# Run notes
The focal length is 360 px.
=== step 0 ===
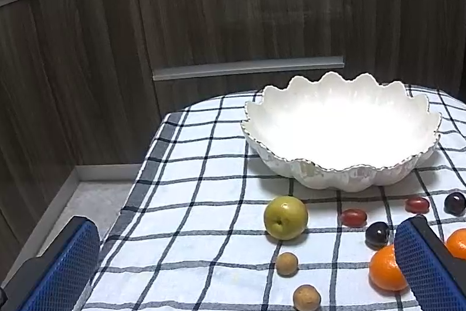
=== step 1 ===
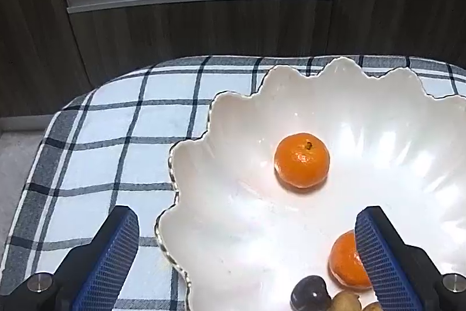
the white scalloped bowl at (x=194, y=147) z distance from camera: 26.5cm
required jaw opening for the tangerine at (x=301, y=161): 4.6cm
